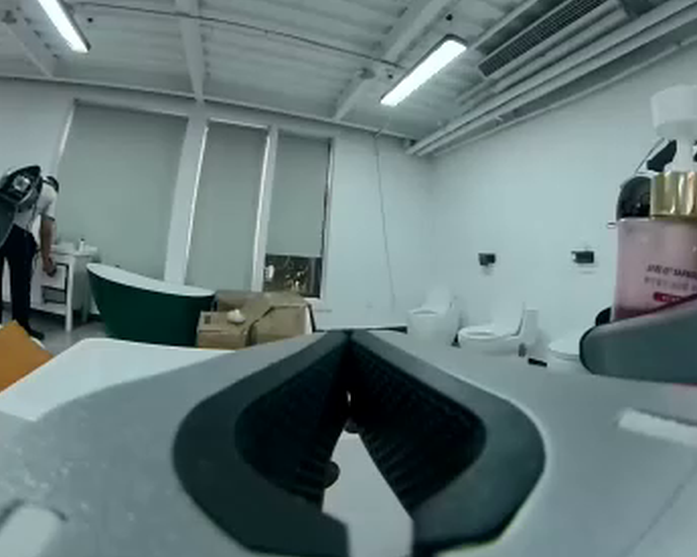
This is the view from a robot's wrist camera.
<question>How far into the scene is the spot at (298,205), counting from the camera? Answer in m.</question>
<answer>3.80 m.</answer>
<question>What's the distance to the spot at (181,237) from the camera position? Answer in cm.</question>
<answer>324 cm.</answer>
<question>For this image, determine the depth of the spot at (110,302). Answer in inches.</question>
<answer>97 in.</answer>
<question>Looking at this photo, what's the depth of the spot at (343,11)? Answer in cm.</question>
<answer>175 cm.</answer>
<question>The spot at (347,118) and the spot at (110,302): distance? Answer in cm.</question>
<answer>334 cm.</answer>
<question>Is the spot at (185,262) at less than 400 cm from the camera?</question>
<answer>Yes.</answer>
